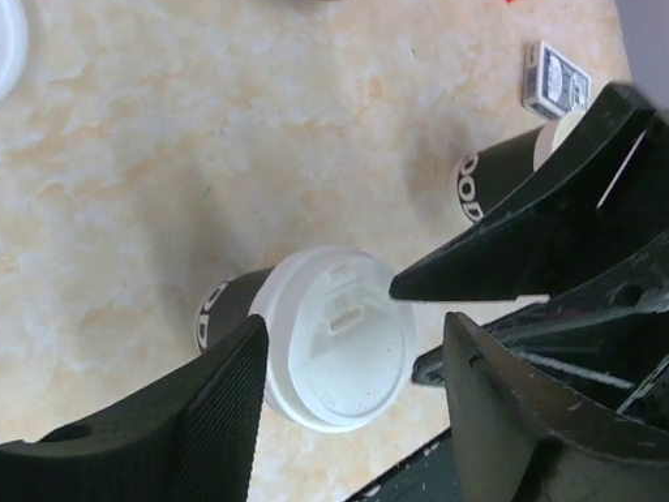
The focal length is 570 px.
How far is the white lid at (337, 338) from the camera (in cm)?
26.3
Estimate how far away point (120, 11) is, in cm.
32.3
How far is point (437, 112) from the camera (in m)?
0.480
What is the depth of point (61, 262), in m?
0.296
